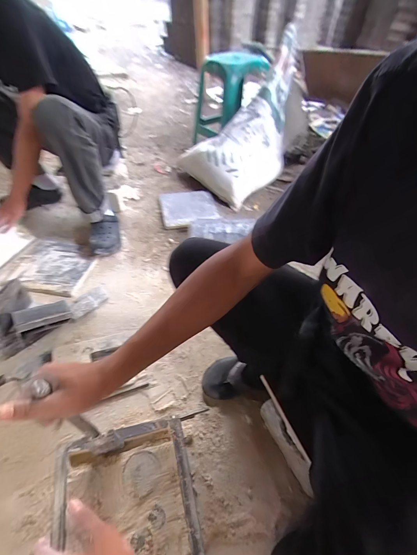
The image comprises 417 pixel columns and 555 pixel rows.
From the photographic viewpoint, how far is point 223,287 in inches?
15.79

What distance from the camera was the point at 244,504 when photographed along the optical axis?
590 millimetres

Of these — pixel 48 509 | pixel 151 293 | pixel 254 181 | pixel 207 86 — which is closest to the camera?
pixel 48 509

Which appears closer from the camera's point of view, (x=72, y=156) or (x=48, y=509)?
(x=48, y=509)

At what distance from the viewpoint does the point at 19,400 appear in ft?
1.066

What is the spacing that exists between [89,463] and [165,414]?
205mm

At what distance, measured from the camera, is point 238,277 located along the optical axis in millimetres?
401

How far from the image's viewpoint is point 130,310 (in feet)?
2.931

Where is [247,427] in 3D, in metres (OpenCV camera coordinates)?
(0.096, 0.370, 0.681)

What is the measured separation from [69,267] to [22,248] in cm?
20.8

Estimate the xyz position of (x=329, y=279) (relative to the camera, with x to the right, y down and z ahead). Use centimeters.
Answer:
(13.1, 0.2, 29.7)

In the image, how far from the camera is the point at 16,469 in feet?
1.995

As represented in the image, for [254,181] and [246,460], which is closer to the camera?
[246,460]

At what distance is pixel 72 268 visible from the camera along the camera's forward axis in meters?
0.983

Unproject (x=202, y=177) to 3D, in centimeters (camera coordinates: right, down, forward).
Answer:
(-2.8, -50.4, 138.3)

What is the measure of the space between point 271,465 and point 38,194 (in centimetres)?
132.5

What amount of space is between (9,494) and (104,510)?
26.5cm

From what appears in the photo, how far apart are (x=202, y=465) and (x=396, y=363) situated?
550mm

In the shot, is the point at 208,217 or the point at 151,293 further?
the point at 208,217

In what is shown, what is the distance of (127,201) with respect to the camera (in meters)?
1.259

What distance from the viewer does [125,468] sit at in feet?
1.707

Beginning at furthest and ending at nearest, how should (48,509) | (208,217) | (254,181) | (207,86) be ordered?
(207,86) > (254,181) > (208,217) > (48,509)

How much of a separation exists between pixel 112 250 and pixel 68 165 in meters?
0.313
